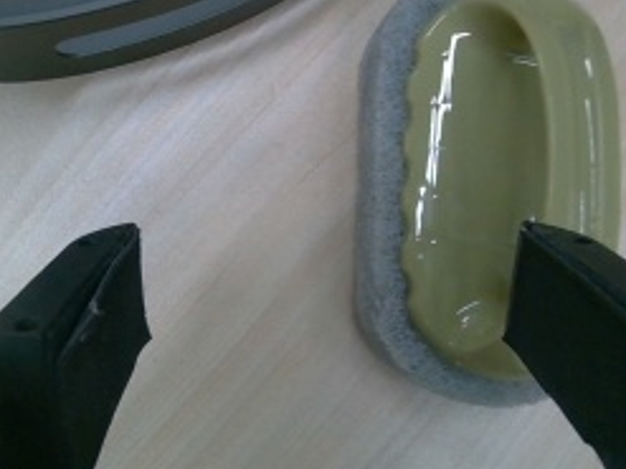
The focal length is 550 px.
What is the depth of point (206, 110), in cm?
17.9
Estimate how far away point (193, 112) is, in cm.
17.9
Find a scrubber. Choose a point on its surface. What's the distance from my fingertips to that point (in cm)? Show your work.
Where the fingertips would meet: pixel (320, 260), depth: about 11.4 cm
Scrubber: pixel (487, 92), depth: about 15.5 cm
Ahead = object depth - fingertip depth = 15.5 - 11.4 = 4.1 cm
Right of the fingertips: about 5.1 cm
Down from the fingertips: about -4.4 cm
Straight-line distance = sqrt(ahead^2 + right^2 + down^2) = sqrt(4.1^2 + 5.1^2 + (-4.4)^2) = 7.9 cm
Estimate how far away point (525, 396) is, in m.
0.163
